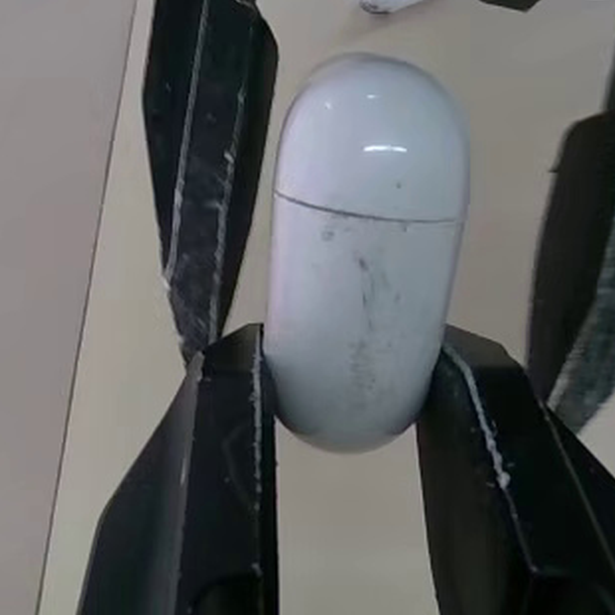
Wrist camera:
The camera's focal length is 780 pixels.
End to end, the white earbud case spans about 0.04 m.
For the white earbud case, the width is 0.02 m.
